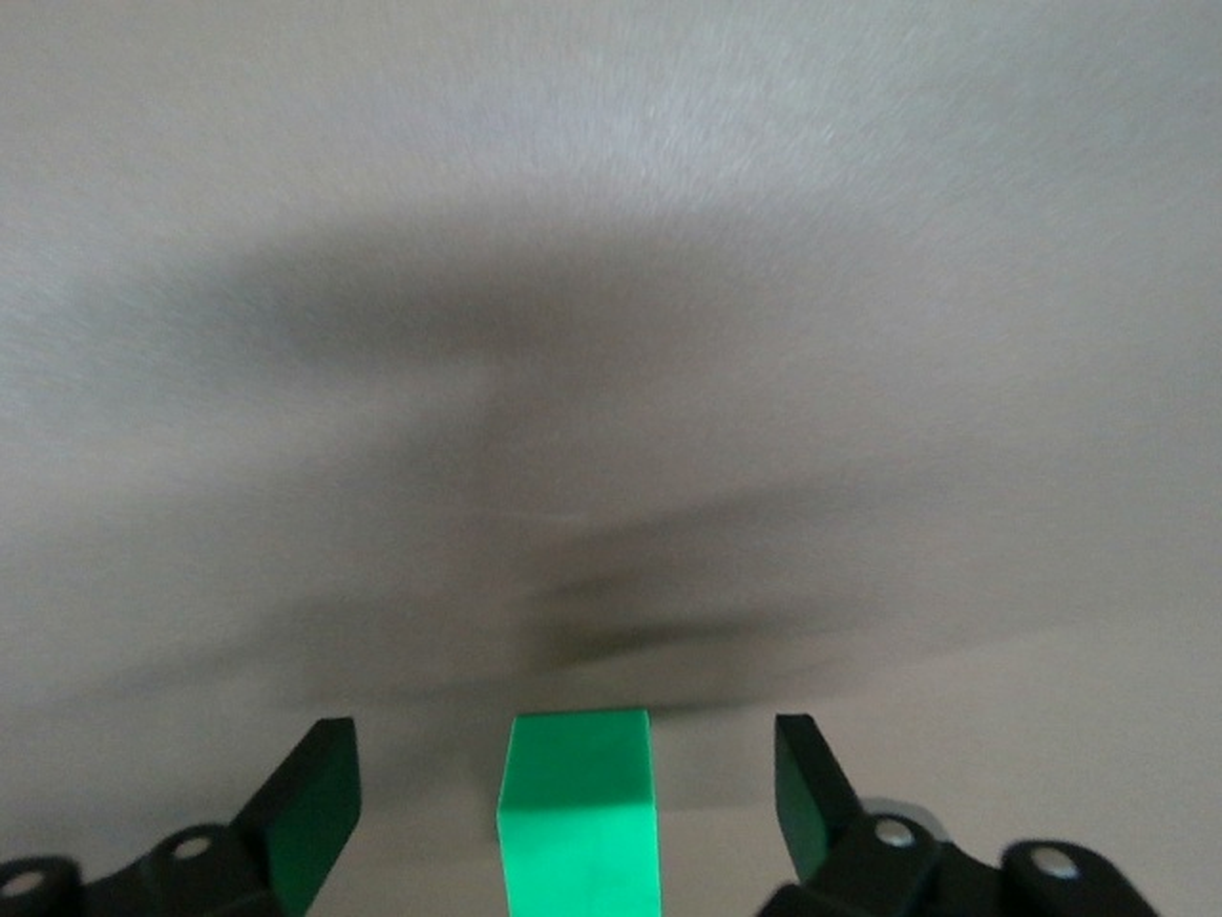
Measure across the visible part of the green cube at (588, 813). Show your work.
Physical size ≈ 3.5 cm
Opposite edges: (499, 813), (655, 813)
Apparent size = 655 − 499 = 156 px
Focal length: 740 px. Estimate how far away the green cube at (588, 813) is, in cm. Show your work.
Distance = focal length × physical size / apparent size = 740 × 3.5 / 156 = 16.6 cm
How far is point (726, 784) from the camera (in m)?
0.201
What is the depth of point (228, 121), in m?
0.148
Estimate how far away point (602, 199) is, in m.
0.154
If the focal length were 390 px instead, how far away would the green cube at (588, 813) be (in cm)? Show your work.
Distance = focal length × physical size / apparent size = 390 × 3.5 / 156 = 8.8 cm
